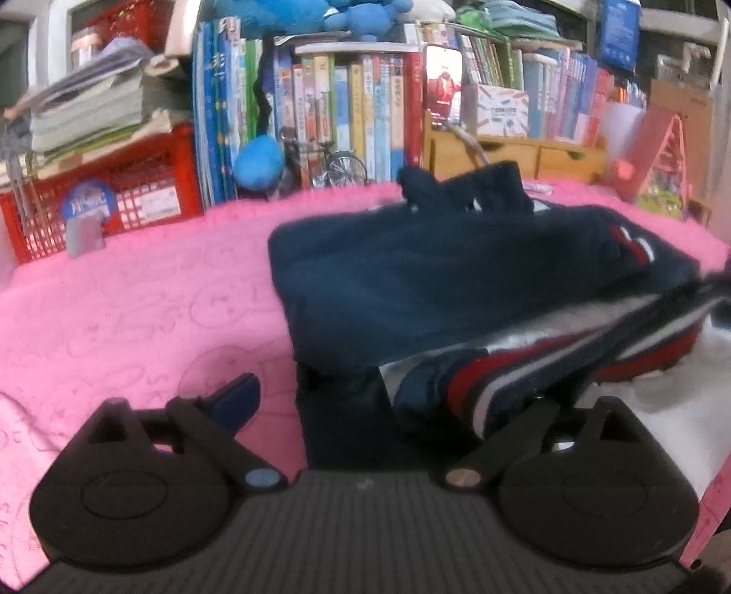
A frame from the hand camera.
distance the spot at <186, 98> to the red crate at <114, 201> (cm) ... 17.8
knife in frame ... 0
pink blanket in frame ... 1
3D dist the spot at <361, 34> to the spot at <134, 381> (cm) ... 53.7
